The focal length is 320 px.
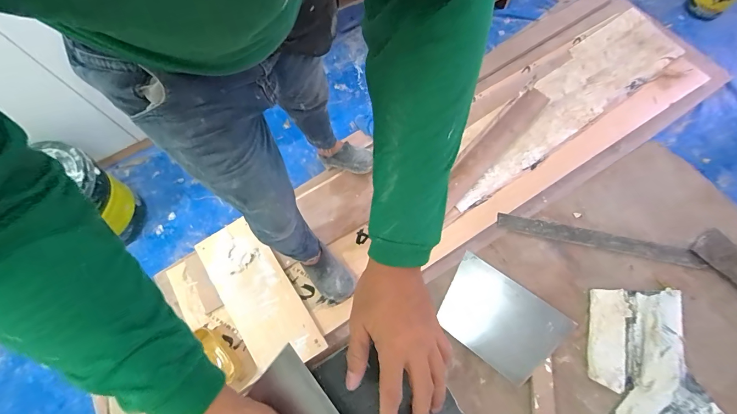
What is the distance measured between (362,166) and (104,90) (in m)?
0.860

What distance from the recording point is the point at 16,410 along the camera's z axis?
1074 millimetres

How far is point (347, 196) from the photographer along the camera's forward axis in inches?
47.66

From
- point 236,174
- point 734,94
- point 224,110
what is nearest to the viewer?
point 224,110

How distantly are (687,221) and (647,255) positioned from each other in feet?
0.239

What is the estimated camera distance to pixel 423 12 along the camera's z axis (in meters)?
0.234

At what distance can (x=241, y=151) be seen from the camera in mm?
521

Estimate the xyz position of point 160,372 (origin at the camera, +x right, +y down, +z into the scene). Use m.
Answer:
(-0.167, 0.133, 0.258)

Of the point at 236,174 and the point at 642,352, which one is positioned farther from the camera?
the point at 236,174

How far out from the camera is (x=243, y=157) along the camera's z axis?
1.740ft

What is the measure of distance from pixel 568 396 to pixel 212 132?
56.8 cm

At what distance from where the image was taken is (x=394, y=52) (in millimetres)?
256

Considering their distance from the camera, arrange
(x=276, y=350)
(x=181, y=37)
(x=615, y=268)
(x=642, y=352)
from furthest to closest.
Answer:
(x=276, y=350) → (x=615, y=268) → (x=642, y=352) → (x=181, y=37)

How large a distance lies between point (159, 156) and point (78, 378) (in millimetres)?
1386

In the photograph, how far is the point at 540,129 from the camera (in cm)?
135.3

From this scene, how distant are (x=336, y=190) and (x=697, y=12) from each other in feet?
6.841

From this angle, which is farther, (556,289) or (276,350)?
(276,350)

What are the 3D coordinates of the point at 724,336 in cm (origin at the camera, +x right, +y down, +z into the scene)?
(41.9, 15.2, 37.8)

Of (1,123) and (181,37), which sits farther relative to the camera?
(181,37)

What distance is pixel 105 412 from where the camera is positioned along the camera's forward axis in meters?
1.058

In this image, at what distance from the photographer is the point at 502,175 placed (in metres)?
1.210

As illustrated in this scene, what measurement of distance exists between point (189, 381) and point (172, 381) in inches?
0.49

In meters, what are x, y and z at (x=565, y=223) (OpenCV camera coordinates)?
(0.267, 0.022, 0.436)
